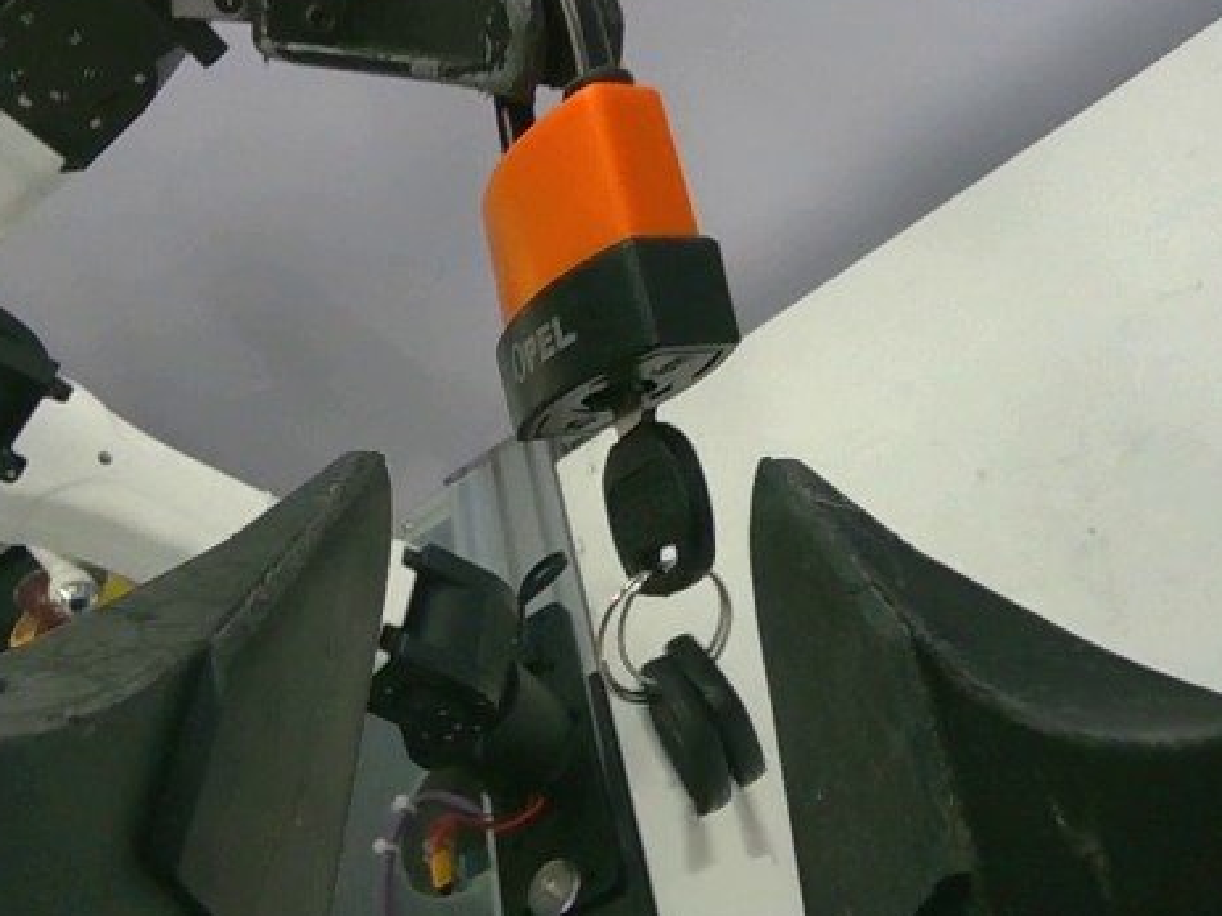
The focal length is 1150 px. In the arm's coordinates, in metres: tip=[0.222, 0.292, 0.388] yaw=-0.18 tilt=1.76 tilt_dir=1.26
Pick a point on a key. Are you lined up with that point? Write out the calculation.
Key: at (658, 484)
Going straight down, the gripper lands at: (641, 557)
Offset right in the picture ~ 0.006 m
Offset up in the picture ~ 0.006 m
Picture right, in the arm's axes = (cos(yaw), sin(yaw)) = (cos(-0.18), sin(-0.18)) = (0.984, -0.179)
Picture up, in the arm's axes = (-sin(yaw), cos(yaw)) = (0.179, 0.984)
Move = offset right * picture right + offset up * picture up = 0.006 * (0.984, -0.179) + 0.006 * (0.179, 0.984) = (0.007, 0.005) m
Target = tip + move = (0.222, 0.292) + (0.007, 0.005) = (0.229, 0.297) m
Distance to move = sqrt(0.007**2 + 0.005**2) = 0.009 m
Lined up (within 0.02 m)? 0.009 < 0.02, so yes
